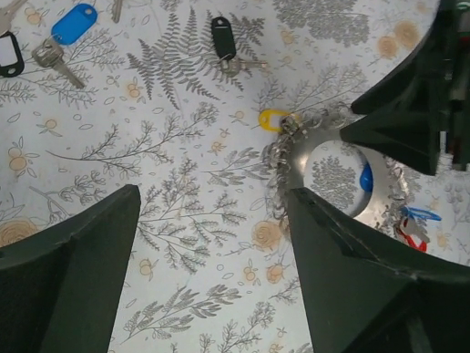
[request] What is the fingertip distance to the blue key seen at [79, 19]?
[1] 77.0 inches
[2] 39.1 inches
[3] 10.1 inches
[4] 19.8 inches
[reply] [3]
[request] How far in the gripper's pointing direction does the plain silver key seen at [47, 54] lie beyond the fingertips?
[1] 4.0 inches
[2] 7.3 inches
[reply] [2]
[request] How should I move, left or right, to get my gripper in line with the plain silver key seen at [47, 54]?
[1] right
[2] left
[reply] [2]
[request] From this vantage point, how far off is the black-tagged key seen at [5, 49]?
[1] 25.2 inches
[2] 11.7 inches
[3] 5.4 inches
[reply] [2]
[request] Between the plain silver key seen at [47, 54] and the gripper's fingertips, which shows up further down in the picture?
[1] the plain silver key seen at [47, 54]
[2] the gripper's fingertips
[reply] [2]
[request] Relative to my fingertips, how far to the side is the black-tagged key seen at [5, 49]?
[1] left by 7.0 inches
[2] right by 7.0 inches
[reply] [1]
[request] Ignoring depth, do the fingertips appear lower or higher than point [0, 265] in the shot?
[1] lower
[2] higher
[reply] [2]
